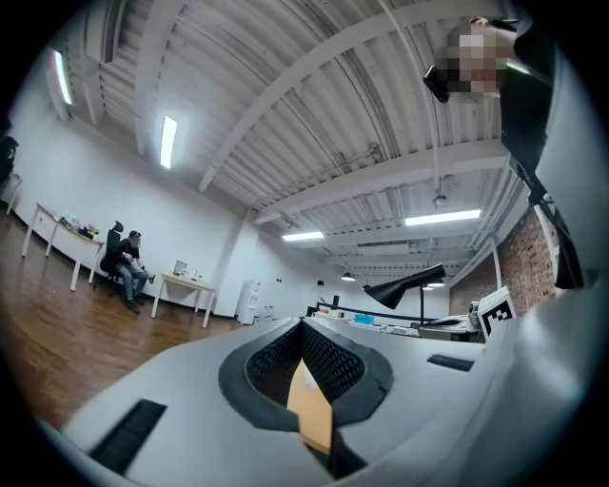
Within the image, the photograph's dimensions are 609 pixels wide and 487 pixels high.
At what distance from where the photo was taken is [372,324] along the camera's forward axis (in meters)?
2.268

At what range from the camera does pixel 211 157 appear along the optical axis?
217.1 centimetres

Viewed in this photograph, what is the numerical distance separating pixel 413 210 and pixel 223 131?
3551 mm

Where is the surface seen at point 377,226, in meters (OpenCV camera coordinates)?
(1.759, -0.408, 3.222)

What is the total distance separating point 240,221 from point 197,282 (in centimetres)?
188.3

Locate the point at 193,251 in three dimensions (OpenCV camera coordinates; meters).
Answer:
(-2.401, 0.169, 2.720)

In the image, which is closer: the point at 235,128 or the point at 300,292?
the point at 235,128

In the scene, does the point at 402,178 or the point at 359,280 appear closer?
the point at 402,178

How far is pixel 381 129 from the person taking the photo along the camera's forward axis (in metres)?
1.307

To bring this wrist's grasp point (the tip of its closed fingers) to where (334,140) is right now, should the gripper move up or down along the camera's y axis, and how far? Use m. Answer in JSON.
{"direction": "up", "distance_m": 1.382}

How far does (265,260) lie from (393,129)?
13.182 ft

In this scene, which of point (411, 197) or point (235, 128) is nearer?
point (235, 128)

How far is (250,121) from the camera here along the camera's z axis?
129.7 centimetres

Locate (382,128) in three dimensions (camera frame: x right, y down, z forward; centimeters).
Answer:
(90.8, -133.5, 129.0)

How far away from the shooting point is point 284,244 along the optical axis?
4.717 meters

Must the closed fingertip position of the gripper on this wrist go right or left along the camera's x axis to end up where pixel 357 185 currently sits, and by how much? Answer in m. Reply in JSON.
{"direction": "right", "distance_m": 0.734}

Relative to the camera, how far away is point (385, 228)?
10.398ft

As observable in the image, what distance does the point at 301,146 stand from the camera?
1796 millimetres

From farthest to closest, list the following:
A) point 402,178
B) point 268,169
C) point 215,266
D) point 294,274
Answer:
point 294,274, point 215,266, point 268,169, point 402,178

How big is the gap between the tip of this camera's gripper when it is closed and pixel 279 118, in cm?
210.5

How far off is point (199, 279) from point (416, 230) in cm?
445.2

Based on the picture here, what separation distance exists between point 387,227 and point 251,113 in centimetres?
337.1

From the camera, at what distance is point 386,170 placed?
5.264ft

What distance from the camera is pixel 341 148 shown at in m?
1.693

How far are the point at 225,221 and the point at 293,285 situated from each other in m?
3.012

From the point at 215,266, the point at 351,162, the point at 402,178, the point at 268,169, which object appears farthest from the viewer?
the point at 215,266

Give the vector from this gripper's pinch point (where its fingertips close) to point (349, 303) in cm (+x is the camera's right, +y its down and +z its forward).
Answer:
(174.1, 222.9, 500.8)
